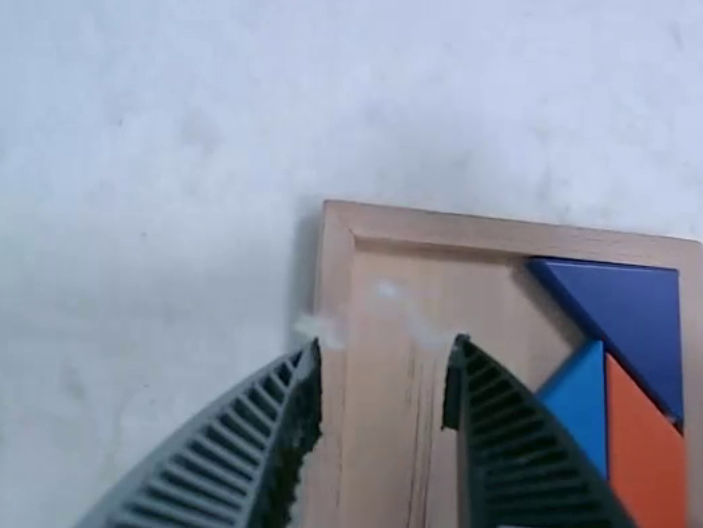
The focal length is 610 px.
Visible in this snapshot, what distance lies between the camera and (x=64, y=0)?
0.509 ft

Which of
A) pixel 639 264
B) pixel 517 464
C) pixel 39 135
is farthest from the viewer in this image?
pixel 639 264

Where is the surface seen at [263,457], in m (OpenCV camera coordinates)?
(-0.014, 0.030, 0.096)

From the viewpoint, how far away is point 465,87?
0.173m

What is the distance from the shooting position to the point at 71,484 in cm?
14.5

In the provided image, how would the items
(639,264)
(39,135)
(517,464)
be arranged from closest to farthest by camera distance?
1. (517,464)
2. (39,135)
3. (639,264)

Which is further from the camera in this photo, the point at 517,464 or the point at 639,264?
the point at 639,264

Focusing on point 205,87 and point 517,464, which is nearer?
point 517,464

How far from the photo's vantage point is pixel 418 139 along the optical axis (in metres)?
0.169

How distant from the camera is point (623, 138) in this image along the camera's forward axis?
181 mm

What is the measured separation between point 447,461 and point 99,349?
92 millimetres

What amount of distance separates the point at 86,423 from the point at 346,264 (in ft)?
0.242

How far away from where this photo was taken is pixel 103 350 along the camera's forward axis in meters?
0.148

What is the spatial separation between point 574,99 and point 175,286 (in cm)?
12.5

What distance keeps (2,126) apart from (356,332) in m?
0.102

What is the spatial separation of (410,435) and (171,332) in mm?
66

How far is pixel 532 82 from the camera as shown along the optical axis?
177 mm

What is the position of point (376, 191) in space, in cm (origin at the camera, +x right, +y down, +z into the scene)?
(0.7, -2.0, 16.5)

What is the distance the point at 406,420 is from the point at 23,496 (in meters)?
0.093

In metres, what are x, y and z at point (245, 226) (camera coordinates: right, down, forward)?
(-0.028, -0.010, 0.157)

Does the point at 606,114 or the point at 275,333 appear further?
the point at 606,114

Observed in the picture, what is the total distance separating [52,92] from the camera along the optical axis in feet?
0.498

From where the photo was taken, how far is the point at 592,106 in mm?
180
